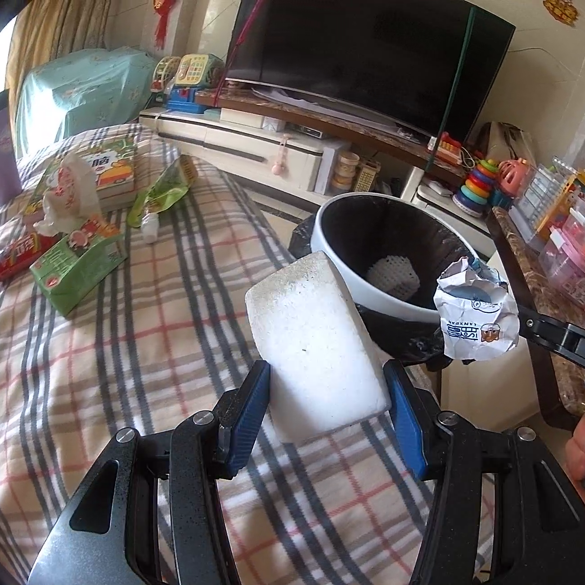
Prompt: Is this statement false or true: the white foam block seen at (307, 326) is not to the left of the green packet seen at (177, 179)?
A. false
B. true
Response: B

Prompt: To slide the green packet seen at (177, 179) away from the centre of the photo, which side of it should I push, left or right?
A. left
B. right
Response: B

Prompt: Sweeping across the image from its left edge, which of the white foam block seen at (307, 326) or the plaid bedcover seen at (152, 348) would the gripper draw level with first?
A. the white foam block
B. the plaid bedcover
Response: B

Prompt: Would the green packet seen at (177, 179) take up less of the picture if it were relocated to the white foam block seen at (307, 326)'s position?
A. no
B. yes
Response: A

